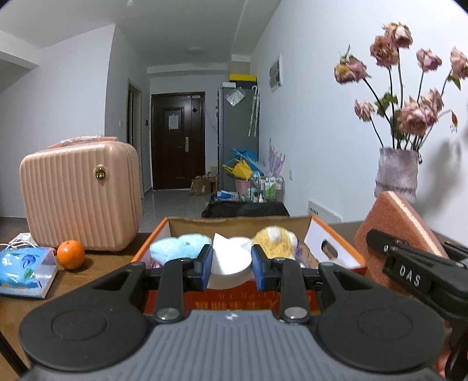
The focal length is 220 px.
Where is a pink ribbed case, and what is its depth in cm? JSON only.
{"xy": [79, 195], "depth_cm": 37.0}
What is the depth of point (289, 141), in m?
1.876
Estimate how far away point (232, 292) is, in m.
0.248
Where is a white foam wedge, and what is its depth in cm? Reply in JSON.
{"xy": [227, 268], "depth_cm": 14.1}
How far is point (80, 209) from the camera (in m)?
0.377
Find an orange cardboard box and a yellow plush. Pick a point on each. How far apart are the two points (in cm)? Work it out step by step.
Orange cardboard box: pixel (333, 249), depth: about 35.6 cm
Yellow plush: pixel (273, 239), depth: about 28.3 cm
Offset across the image: about 13.3 cm
Depth offset = 35.6 - 28.3 = 7.3 cm
Total distance = sqrt(offset across the image^2 + depth offset^2) = sqrt(13.3^2 + 7.3^2) = 15.2 cm
